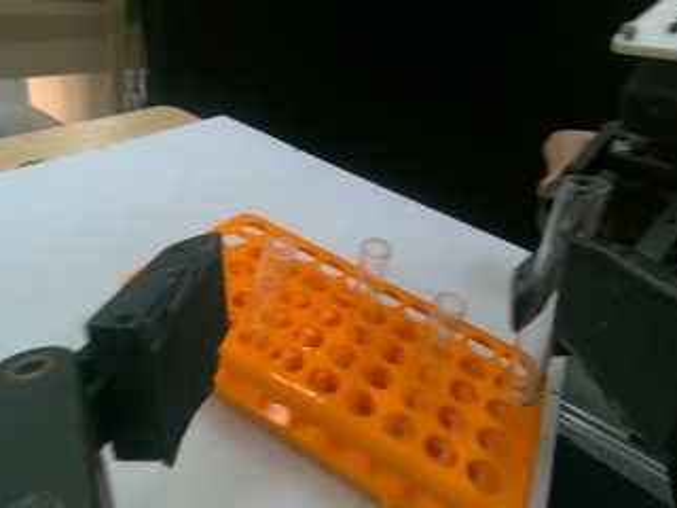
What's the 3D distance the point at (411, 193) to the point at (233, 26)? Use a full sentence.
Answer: The point at (411, 193) and the point at (233, 26) are 72.9 cm apart.
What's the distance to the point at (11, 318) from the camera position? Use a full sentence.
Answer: Relative to the camera, the point at (11, 318) sits at a depth of 28.8 cm.
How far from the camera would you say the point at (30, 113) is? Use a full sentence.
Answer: The camera's distance to the point at (30, 113) comes out to 199.7 cm.
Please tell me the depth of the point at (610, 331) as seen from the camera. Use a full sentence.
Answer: The picture puts the point at (610, 331) at a depth of 8.2 cm.
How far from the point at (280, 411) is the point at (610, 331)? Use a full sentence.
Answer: The estimated distance from the point at (280, 411) to the point at (610, 331) is 20.1 cm.
